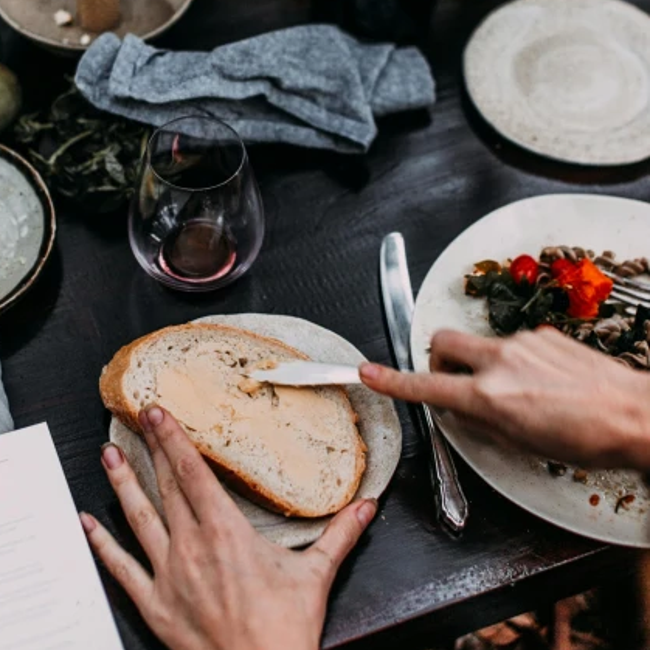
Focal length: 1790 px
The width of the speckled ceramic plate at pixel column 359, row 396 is 6.1 inches.
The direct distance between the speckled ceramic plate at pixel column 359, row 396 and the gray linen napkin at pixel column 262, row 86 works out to 9.5 inches.
